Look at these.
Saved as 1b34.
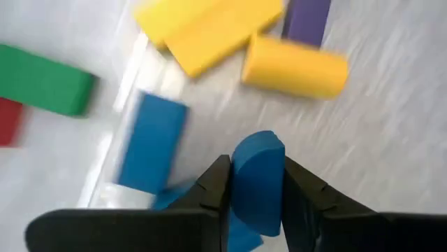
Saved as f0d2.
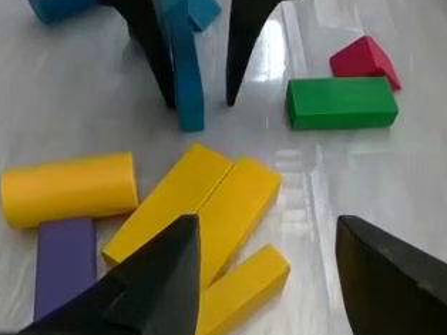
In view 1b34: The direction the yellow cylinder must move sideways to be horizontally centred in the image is left.
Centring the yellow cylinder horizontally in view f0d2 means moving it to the right.
